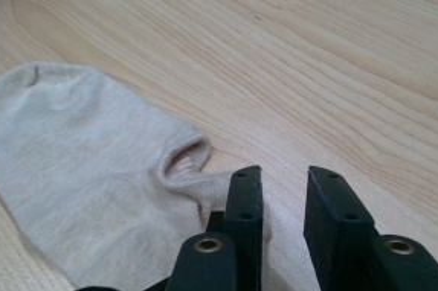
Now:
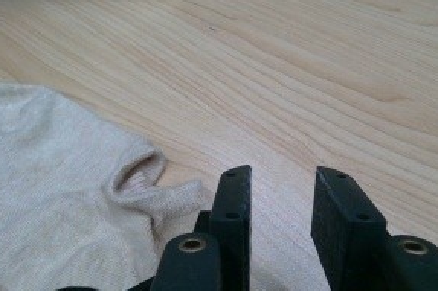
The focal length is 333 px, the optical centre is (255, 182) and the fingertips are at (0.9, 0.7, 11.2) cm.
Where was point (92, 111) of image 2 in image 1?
[138, 95]
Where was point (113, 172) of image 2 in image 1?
[162, 156]
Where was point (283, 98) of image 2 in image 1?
[329, 91]
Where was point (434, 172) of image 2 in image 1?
out of view
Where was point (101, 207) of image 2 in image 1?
[148, 190]
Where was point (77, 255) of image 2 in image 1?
[125, 236]
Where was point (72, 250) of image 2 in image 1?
[120, 231]
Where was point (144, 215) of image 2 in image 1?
[192, 201]
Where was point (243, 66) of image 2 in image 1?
[289, 57]
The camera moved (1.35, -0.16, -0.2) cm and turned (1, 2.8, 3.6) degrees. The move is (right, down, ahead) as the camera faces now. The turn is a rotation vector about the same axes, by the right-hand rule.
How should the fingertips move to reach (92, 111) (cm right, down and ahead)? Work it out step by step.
In image 1: (138, 95)
Lens distortion: small
Corrected for the turn = (138, 95) rotated by (-1, -2.8, -3.6) degrees = (115, 108)
Parallax in x = 115 − 92 = 23 px
Pixels from centre = 115 − 255 = -140 px
Depth = (focal length × move right − pixels from centre × move ahead) / parallax = (333 × 1.35 − (-140) × (-0.2)) / 23 = (449.55 − 28) / 23 = 421.55 / 23 = 18.3 cm
Right of the camera = (x − centre x) × depth / focal length = (92 − 255) × 18.3 / 333 = -9.0 cm
Down from the camera = (y − centre y) × depth / focal length = (111 − 182) × 18.3 / 333 = -3.9 cm
From the fingertips = (right, down, depth) − fingertips = (-9.0, -3.9, 18.3) − (0.9, 0.7, 11.2) = (-9.9, -4.6, 7.1) cm
Is that point where the fingertips would close? no
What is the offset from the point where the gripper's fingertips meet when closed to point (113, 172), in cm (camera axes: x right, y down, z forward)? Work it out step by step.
In image 1: (162, 156)
Lens distortion: small
Corrected for the turn = (162, 156) rotated by (-1, -2.8, -3.6) degrees = (143, 168)
Parallax in x = 143 − 113 = 30 px
Pixels from centre = 143 − 255 = -112 px
Depth = (focal length × move right − pixels from centre × move ahead) / parallax = (333 × 1.35 − (-112) × (-0.2)) / 30 = (449.55 − 22.4) / 30 = 427.15 / 30 = 14.2 cm
Right of the camera = (x − centre x) × depth / focal length = (113 − 255) × 14.2 / 333 = -6.1 cm
Down from the camera = (y − centre y) × depth / focal length = (172 − 182) × 14.2 / 333 = -0.4 cm
From the fingertips = (right, down, depth) − fingertips = (-6.1, -0.4, 14.2) − (0.9, 0.7, 11.2) = (-7.0, -1.1, 3.0) cm
Is that point where the fingertips would close? no
